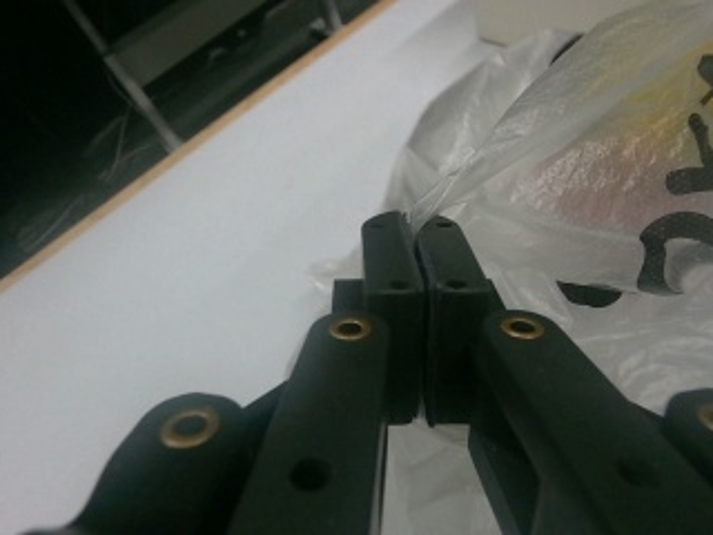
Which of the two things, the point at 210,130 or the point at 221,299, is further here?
the point at 210,130

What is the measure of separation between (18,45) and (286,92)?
1.514 m

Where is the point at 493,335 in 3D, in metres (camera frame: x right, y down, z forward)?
(0.021, 0.010, 0.072)

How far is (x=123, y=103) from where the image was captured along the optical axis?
1740mm

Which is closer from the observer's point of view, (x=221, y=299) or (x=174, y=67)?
(x=221, y=299)

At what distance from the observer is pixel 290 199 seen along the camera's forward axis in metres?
0.336

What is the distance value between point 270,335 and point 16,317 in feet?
0.691

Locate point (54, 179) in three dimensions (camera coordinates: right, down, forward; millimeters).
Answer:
(-1039, -304, 1697)

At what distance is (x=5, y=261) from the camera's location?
1474mm

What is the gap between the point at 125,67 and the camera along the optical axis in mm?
1522

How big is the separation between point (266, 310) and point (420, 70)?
0.765ft

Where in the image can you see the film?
(613,168)

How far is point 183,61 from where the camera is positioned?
1.679 metres

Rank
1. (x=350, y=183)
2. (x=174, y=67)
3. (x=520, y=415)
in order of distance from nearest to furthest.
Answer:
(x=520, y=415) < (x=350, y=183) < (x=174, y=67)

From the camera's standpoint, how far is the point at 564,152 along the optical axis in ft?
0.428

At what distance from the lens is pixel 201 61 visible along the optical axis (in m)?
1.835

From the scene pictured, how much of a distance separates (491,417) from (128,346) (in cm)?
27.8

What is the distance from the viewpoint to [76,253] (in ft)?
1.231
